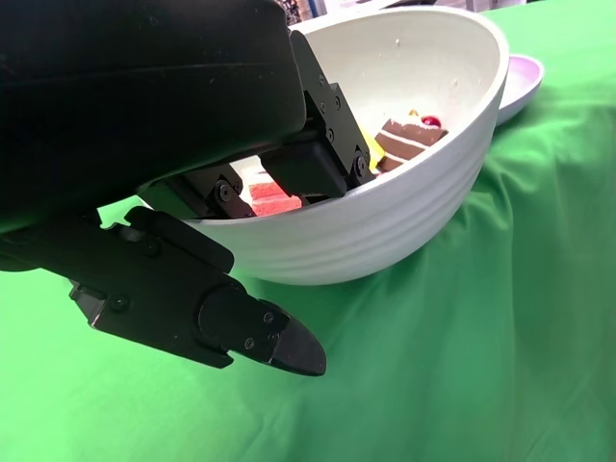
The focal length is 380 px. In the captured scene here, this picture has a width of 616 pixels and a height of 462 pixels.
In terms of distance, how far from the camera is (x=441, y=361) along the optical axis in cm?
19.6

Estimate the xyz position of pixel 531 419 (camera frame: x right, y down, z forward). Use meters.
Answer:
(0.129, 0.111, 0.220)

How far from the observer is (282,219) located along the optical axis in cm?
14.4

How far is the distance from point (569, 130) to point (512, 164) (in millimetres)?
64

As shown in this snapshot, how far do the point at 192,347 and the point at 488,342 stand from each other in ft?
0.564

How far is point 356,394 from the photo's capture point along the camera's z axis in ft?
0.569

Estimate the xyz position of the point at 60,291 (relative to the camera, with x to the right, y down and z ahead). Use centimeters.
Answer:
(-23.3, 5.4, 34.1)

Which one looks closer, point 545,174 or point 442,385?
point 442,385

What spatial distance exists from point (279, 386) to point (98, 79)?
15.6 centimetres

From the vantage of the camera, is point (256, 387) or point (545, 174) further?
point (545, 174)

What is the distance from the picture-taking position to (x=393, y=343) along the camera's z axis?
0.620 ft

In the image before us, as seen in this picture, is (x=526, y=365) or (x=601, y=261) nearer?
(x=526, y=365)

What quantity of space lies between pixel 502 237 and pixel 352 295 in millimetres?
105

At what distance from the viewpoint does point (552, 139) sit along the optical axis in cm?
27.4

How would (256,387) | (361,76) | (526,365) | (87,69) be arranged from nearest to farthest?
(87,69), (256,387), (526,365), (361,76)

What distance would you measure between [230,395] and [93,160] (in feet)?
0.500

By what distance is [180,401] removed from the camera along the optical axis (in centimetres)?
19.4

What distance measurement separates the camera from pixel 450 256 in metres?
0.221

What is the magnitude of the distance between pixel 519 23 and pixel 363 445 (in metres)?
0.644

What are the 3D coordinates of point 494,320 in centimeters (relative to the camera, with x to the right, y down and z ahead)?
(10.6, 5.2, 22.0)

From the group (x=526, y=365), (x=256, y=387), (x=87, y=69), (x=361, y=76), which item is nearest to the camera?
(x=87, y=69)

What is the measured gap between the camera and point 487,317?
0.721ft

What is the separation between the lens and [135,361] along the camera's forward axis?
0.230m
